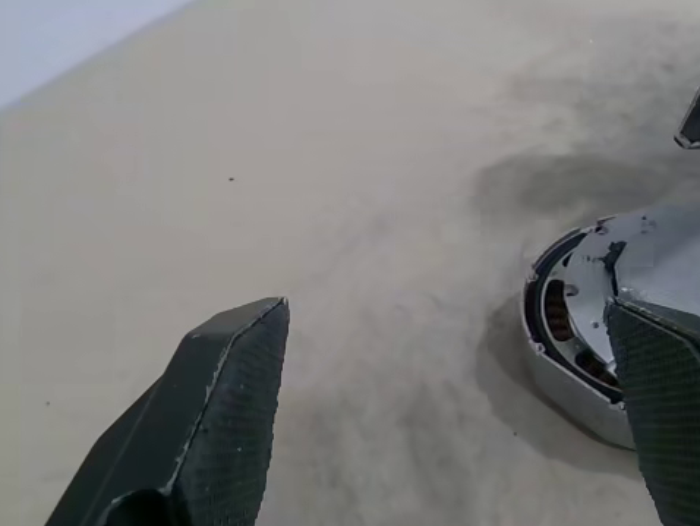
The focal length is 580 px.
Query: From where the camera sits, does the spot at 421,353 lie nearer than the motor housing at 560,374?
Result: No.
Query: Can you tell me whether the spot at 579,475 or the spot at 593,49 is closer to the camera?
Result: spot at 579,475
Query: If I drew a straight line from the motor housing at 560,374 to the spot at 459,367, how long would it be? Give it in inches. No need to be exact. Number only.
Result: 2
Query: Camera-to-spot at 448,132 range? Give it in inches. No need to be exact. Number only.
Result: 13
